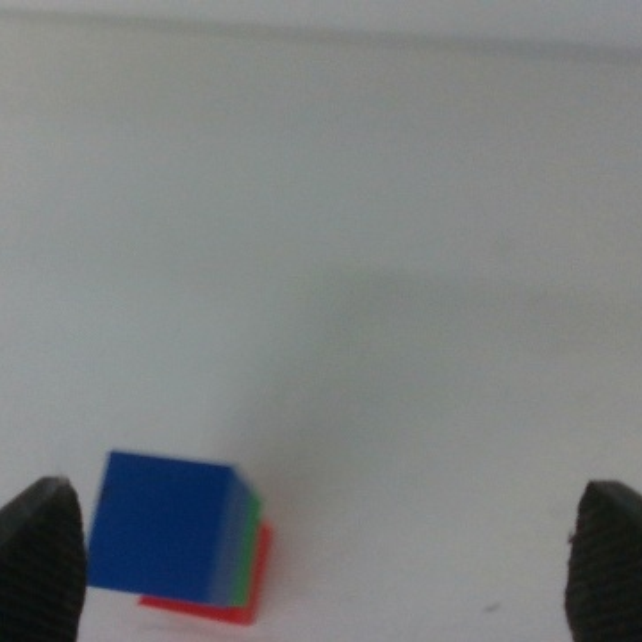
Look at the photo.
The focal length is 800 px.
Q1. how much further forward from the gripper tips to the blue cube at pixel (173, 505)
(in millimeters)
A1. 166 millimeters.

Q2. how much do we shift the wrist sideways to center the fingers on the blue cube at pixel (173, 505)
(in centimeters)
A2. Left: 4.8 centimeters.

